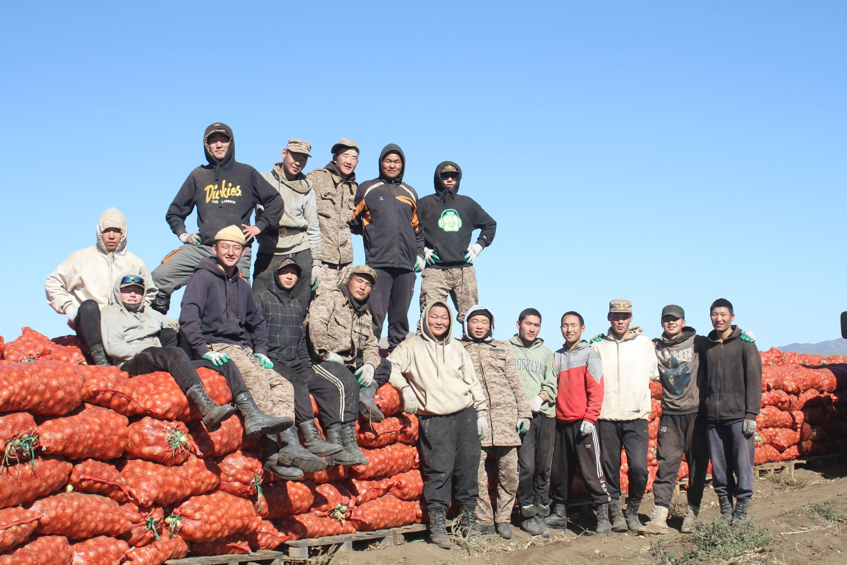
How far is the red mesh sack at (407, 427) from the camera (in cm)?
759.4
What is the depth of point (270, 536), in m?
6.305
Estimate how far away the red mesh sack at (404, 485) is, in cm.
751.2
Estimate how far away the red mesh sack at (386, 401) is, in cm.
732.8
